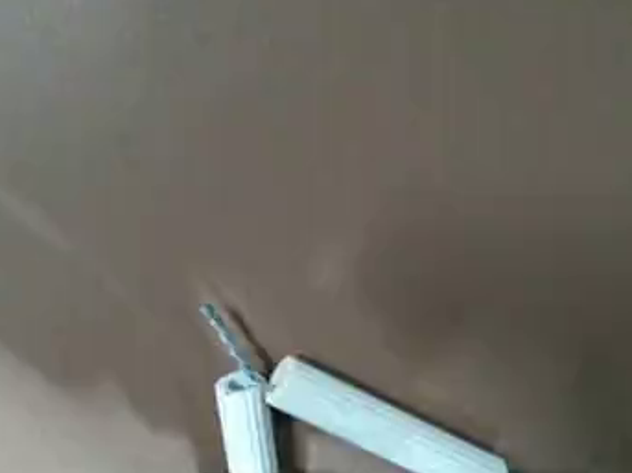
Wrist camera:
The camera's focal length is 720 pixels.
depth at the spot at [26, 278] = 0.141 metres
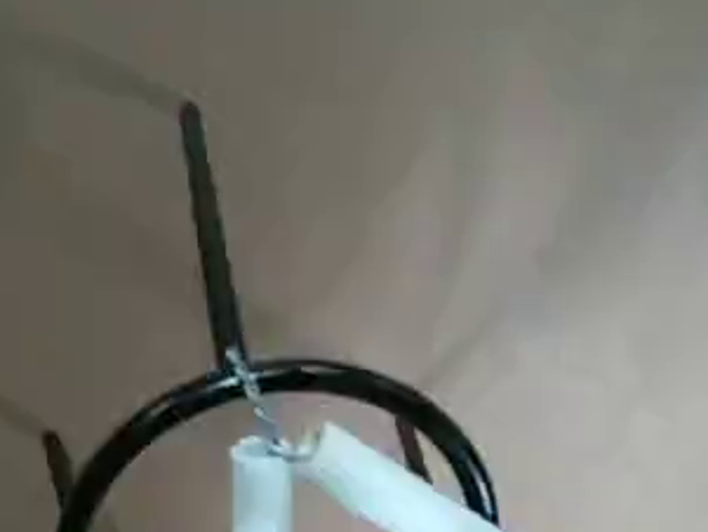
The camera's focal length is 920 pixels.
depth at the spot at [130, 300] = 0.267 metres
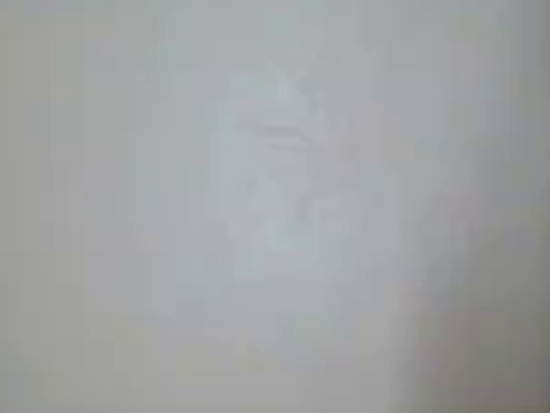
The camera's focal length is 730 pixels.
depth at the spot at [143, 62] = 0.547 metres
